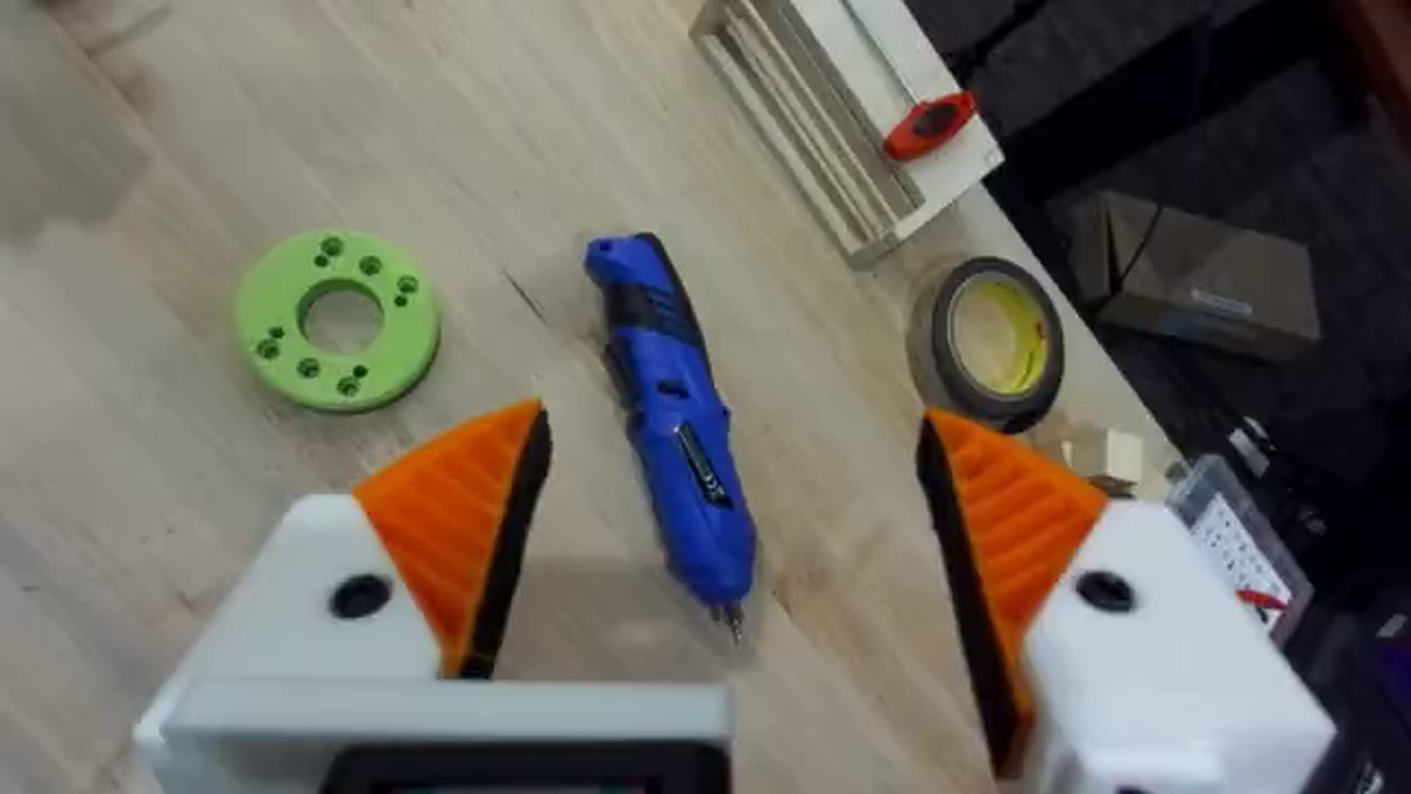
> Grasp planning: width of the blue screwdriver @ column 673, row 444, in m? Use a full sentence.
From the image, the width of the blue screwdriver @ column 673, row 444 is estimated at 0.053 meters.
> Work out how long the blue screwdriver @ column 673, row 444 is. [m] Use a full sentence.
Measured along its longest side, the blue screwdriver @ column 673, row 444 is about 0.227 meters.
> Which is at a greater distance from the camera, the blue screwdriver @ column 673, row 444 or the white tray @ column 838, row 111? Use a full sentence.
Of the blue screwdriver @ column 673, row 444 and the white tray @ column 838, row 111, the one sitting further away is the white tray.
